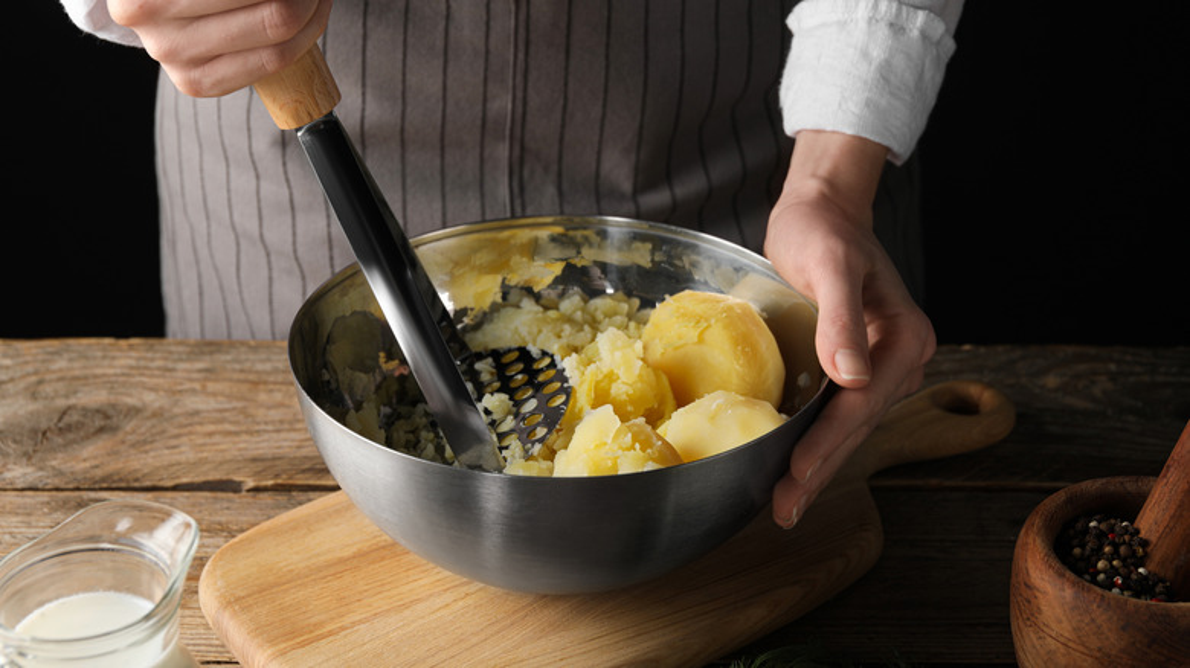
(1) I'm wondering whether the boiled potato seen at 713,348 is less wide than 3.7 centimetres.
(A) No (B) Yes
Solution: A
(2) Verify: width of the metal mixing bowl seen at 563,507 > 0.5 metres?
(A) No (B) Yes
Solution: A
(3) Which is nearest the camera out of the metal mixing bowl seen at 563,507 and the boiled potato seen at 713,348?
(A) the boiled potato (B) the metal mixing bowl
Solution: B
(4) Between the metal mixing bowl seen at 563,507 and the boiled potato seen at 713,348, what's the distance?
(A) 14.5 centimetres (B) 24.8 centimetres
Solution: A
